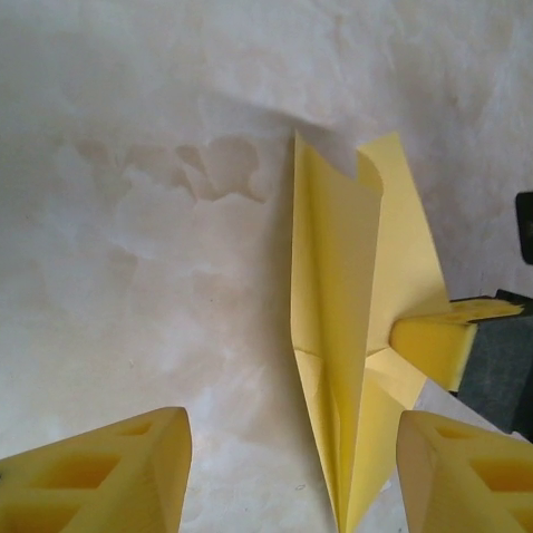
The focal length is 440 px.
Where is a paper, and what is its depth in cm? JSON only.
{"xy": [366, 262], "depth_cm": 16.8}
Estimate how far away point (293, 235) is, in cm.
20.6
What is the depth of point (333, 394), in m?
0.209
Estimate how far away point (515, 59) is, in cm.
40.4
